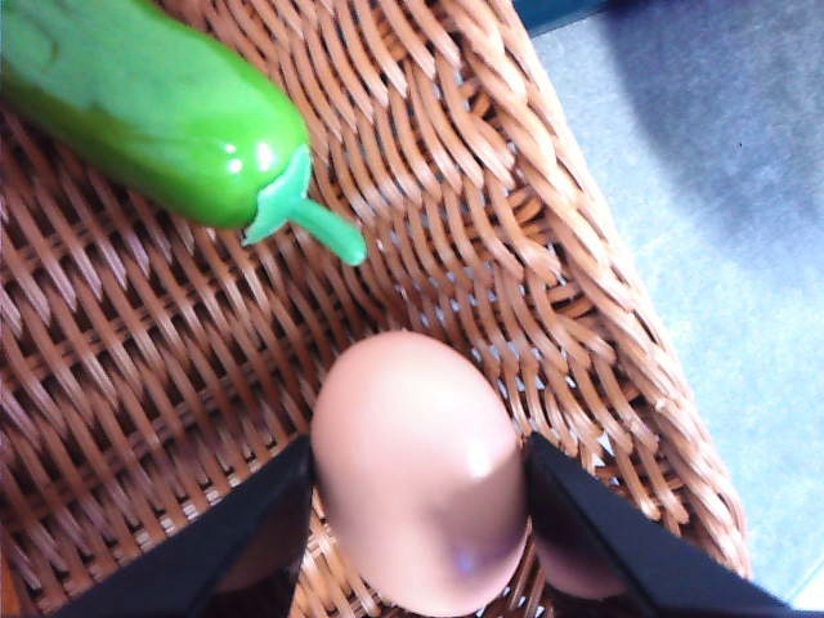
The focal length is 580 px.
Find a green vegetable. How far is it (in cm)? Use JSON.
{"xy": [148, 111], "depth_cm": 10.0}
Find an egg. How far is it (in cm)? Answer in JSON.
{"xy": [417, 469], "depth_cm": 11.0}
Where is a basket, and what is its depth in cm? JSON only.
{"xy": [567, 298], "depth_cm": 11.8}
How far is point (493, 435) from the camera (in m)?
0.118
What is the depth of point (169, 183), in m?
0.104
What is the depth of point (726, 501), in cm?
12.2
